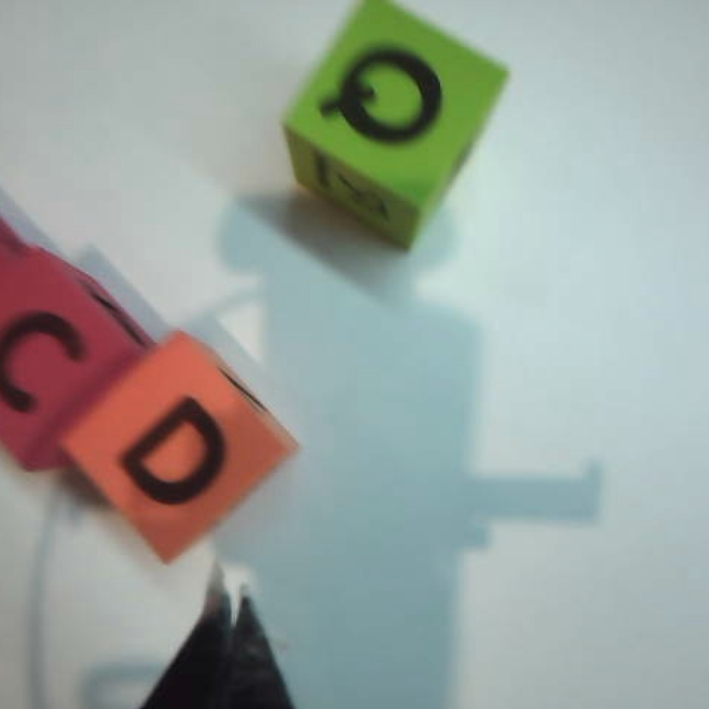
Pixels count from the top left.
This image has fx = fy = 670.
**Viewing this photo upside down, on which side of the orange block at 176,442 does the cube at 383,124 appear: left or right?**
Left.

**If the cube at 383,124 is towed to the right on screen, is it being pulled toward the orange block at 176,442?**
No.

